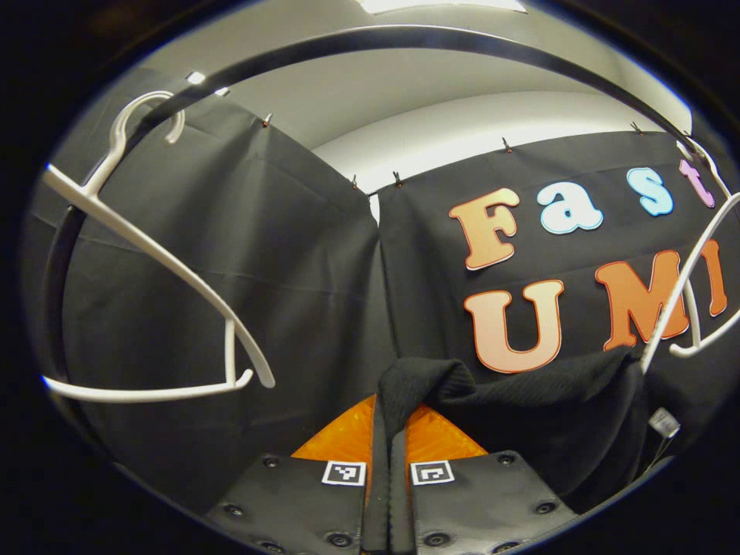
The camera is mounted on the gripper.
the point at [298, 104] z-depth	131.8 cm
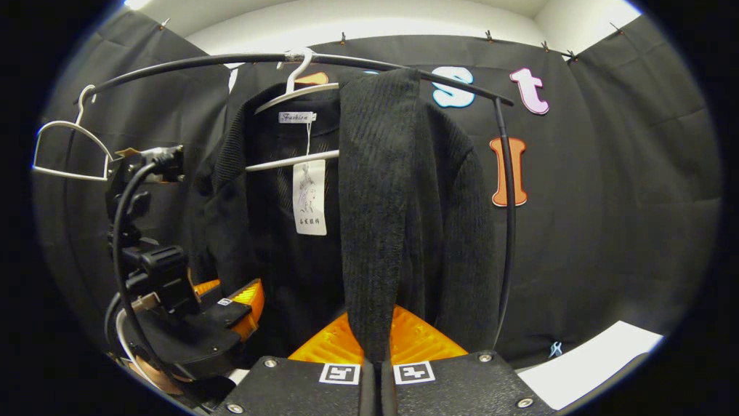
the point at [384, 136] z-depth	11.9 cm
